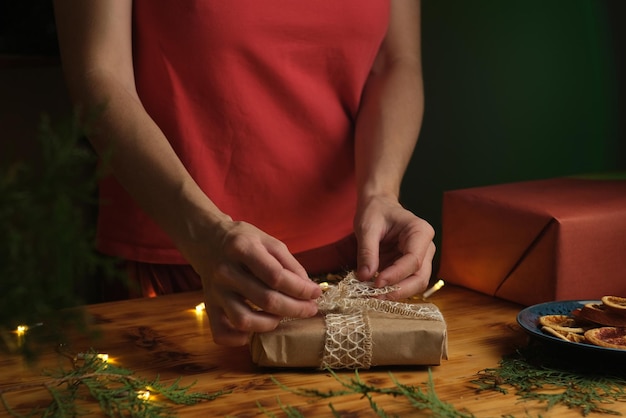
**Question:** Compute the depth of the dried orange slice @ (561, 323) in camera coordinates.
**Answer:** Approximately 144 cm

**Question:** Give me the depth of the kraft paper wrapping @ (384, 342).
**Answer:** Approximately 136 cm

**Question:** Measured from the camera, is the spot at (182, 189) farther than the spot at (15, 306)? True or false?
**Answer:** True

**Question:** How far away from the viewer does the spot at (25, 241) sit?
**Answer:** Approximately 109 cm

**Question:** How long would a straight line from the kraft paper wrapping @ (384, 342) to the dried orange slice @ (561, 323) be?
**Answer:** Approximately 20 cm

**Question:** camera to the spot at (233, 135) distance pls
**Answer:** Approximately 175 cm

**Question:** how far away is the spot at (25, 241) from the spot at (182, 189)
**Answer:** Approximately 42 cm

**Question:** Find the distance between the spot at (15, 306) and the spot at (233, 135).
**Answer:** Approximately 68 cm

